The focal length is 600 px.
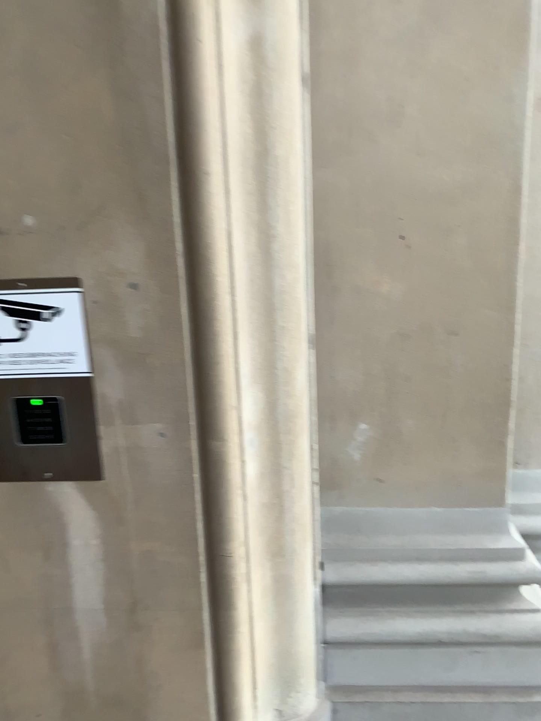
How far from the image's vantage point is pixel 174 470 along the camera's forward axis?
1.03m

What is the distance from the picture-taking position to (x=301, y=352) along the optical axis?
1.15 m

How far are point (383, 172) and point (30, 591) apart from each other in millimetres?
1063

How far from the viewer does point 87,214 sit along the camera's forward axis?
935mm

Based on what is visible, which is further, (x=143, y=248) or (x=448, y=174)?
(x=448, y=174)

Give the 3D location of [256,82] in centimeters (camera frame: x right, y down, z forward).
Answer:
(-2, -46, 101)

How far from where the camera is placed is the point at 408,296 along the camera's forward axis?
1.29 metres

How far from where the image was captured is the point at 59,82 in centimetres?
89

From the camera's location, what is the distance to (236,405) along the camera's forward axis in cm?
106

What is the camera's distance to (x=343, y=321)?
1.32 m

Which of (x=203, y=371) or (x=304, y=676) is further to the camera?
(x=304, y=676)

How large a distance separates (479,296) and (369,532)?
601 mm

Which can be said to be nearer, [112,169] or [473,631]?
[112,169]

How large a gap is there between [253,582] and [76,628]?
0.34m

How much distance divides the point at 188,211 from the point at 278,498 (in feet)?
1.96

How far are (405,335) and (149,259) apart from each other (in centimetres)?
62

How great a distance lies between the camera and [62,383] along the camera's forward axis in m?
1.00

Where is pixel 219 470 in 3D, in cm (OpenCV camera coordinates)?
(-8, 20, 103)

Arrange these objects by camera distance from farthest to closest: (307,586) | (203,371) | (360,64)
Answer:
(307,586) > (360,64) > (203,371)

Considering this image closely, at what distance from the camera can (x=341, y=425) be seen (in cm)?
137

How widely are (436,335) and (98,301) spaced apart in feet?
2.38

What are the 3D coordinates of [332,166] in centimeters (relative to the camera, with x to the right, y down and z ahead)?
(13, -39, 124)

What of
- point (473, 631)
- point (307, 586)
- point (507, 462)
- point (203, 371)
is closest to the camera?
point (203, 371)
